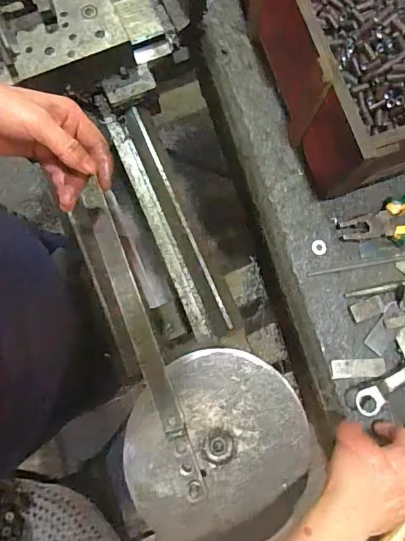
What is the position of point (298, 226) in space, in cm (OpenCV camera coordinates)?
(12.3, -5.9, 54.3)

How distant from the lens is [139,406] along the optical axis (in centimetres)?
48.6

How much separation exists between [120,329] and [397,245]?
13.61 inches

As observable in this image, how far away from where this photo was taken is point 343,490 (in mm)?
417

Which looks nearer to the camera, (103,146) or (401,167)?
(103,146)

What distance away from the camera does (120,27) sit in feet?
1.569

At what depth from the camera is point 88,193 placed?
19.68 inches

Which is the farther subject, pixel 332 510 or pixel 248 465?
pixel 248 465

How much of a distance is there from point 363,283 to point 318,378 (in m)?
0.125

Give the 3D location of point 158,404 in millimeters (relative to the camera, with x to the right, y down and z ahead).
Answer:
(-43, 132, 484)

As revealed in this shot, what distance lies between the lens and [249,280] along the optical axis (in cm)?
65.6

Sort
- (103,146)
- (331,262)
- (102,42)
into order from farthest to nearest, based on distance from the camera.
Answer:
(331,262) → (102,42) → (103,146)

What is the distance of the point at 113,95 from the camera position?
52.8 cm

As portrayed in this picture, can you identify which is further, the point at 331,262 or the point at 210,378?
the point at 331,262

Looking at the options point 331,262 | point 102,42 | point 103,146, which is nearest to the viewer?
point 103,146

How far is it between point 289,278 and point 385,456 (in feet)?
0.672

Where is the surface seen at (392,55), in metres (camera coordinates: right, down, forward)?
(0.220, -0.248, 0.455)

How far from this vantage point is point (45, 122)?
0.331 metres

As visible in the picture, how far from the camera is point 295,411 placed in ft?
1.573

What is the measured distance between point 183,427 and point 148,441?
3.8cm

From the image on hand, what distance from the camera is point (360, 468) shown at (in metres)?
0.424

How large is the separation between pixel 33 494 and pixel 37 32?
23.14 inches

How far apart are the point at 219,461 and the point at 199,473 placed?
0.024 m
